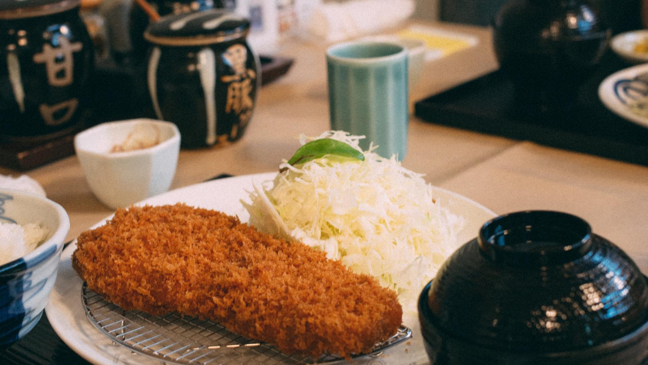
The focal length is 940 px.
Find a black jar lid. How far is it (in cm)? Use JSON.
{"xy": [197, 28], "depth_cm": 73.1}
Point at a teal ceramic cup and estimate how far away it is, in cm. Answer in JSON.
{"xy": [371, 94], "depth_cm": 69.7}
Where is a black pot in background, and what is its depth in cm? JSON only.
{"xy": [203, 75], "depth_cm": 73.5}
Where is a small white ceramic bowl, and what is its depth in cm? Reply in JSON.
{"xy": [128, 164], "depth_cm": 65.2}
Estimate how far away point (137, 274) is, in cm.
52.8
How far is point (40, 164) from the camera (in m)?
0.758
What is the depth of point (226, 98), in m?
0.749
